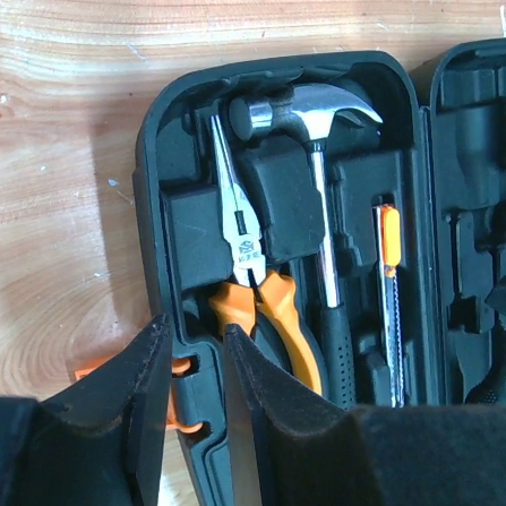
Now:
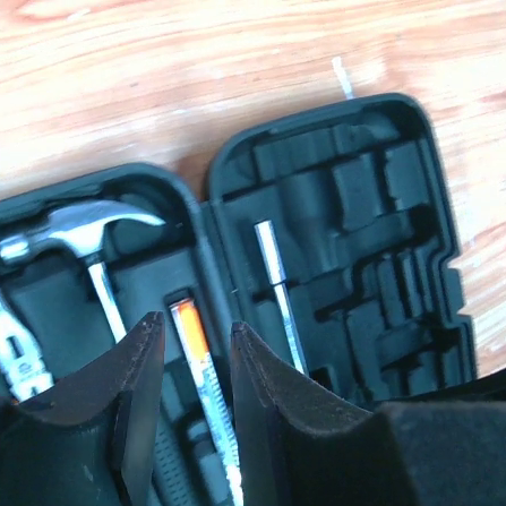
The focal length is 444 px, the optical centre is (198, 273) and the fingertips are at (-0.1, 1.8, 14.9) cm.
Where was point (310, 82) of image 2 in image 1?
[481, 24]
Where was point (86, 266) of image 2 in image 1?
[310, 152]
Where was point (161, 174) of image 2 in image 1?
[397, 69]
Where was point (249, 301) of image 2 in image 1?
[440, 215]
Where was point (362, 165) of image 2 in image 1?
out of view
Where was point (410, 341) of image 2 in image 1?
out of view
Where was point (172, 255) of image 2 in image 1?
[385, 156]
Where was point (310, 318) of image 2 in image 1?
[471, 245]
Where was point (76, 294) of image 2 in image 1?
[304, 177]
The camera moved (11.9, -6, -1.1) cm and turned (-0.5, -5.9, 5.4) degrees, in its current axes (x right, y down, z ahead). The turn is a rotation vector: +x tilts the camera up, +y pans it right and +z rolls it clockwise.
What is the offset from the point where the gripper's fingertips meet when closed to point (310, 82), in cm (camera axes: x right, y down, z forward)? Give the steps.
Same point in image 1: (481, 24)
Lens distortion: small
Without the rotation = (481, 24) rotated by (0.5, 5.9, -5.4) degrees = (524, -29)
Disparity in x = 524 − 310 = 214 px
Pixels from centre = 524 − 198 = 326 px
Depth = (focal length × move right − pixels from centre × move ahead) ÷ disparity = (444 × 11.9 − 326 × (-1.1)) ÷ 214 = (5283.6 − (-358.6)) ÷ 214 = 5642.2 ÷ 214 = 26.4 cm
Right of the camera ≈ 6.8 cm
Down from the camera ≈ -11.5 cm
Offset = (right, down, depth) − fingertips = (6.8, -11.5, 26.4) − (-0.1, 1.8, 14.9) = (6.9, -13.3, 11.5) cm
Would the fingertips close on that exact spot? no
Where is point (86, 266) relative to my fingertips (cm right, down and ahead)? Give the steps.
Same point in image 1: (310, 152)
Lens distortion: small
Without the rotation = (310, 152) rotated by (0.5, 5.9, -5.4) degrees = (348, 131)
Disparity in x = 348 − 86 = 262 px
Pixels from centre = 348 − 198 = 150 px
Depth = (focal length × move right − pixels from centre × move ahead) ÷ disparity = (444 × 11.9 − 150 × (-1.1)) ÷ 262 = (5283.6 − (-165)) ÷ 262 = 5448.6 ÷ 262 = 20.8 cm
Right of the camera = (x − centre x) × depth ÷ focal length = (86 − 198) × 20.8 ÷ 444 = -5.2 cm
Down from the camera = (y − centre y) × depth ÷ focal length = (266 − 273) × 20.8 ÷ 444 = -0.3 cm
Offset = (right, down, depth) − fingertips = (-5.2, -0.3, 20.8) − (-0.1, 1.8, 14.9) = (-5.1, -2.1, 5.9) cm
Would the fingertips close on that exact spot? no
